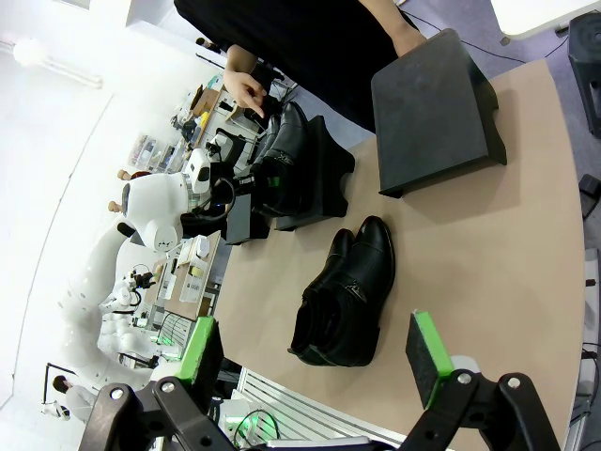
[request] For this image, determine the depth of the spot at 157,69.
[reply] It's 193 inches away.
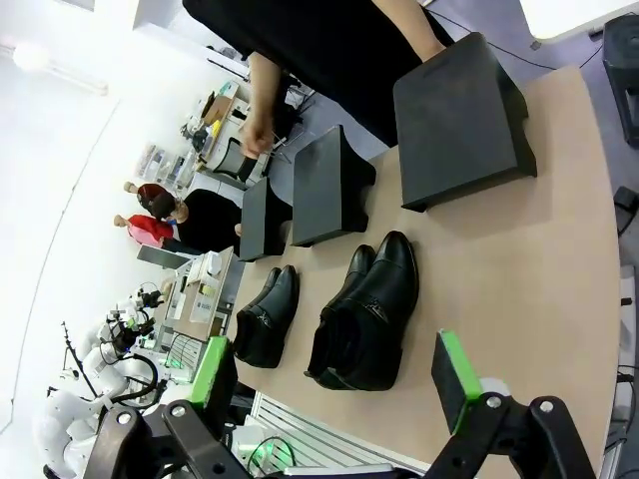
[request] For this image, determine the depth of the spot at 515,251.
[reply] It's 17 inches away.
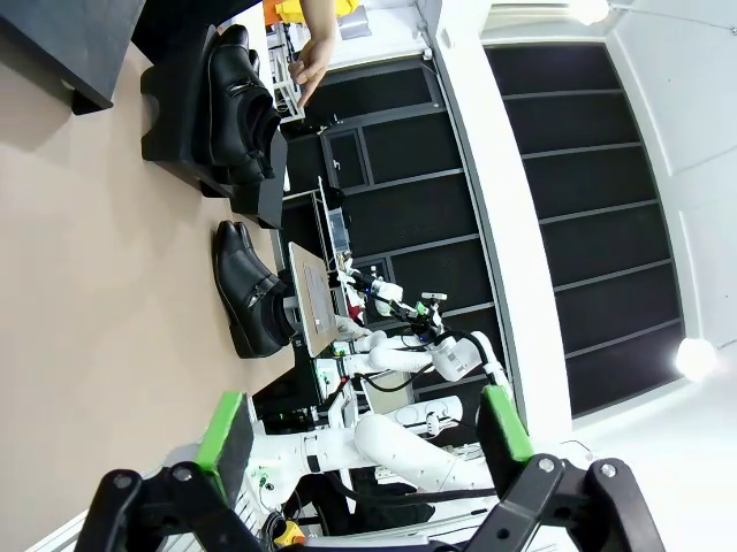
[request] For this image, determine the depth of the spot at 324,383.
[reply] It's 85 inches away.
